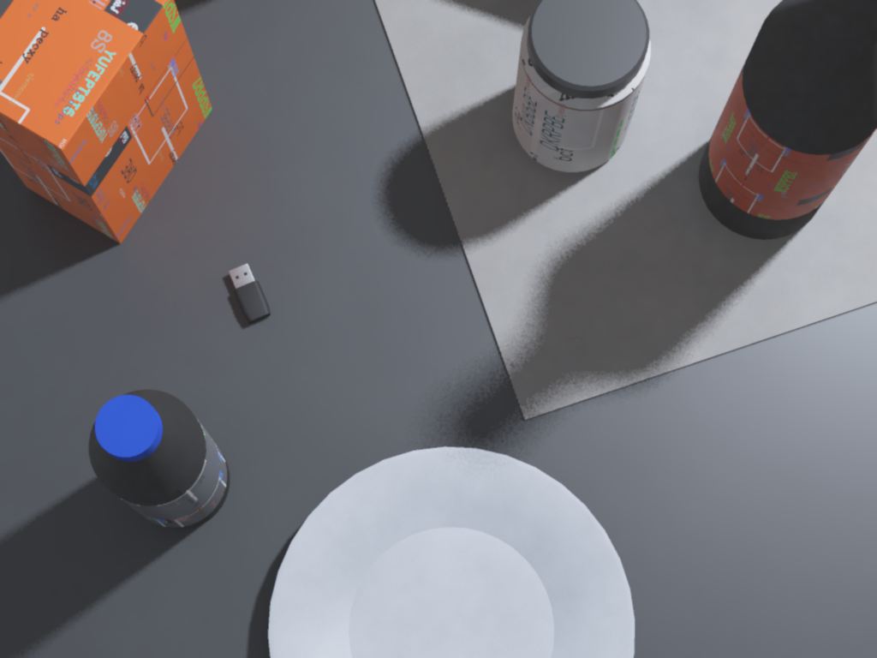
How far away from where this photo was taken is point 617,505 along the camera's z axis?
0.97 meters

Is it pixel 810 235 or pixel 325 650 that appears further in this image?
pixel 810 235

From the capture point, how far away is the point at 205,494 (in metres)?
0.91

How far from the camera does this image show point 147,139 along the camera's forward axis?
0.95m

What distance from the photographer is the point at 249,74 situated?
103.6 centimetres

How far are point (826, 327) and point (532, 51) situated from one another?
251 millimetres

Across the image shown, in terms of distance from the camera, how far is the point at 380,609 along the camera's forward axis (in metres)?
0.96

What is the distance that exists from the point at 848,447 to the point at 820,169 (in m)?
0.18

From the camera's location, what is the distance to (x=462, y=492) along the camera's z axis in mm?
965

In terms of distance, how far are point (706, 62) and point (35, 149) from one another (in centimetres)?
40.6

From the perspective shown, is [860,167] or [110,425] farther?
[860,167]

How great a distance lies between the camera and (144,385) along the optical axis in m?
0.99

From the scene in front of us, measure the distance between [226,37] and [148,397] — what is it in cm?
28.8

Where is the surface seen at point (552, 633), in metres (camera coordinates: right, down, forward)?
(0.064, 0.170, 0.954)

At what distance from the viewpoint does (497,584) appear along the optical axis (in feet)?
3.15

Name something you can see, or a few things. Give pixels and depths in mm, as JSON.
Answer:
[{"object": "jar", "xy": [579, 80], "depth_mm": 894}, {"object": "plug", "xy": [249, 295], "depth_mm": 995}]

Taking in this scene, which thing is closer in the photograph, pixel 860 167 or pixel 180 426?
pixel 180 426

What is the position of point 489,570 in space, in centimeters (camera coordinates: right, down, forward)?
(2.9, 13.6, 96.2)
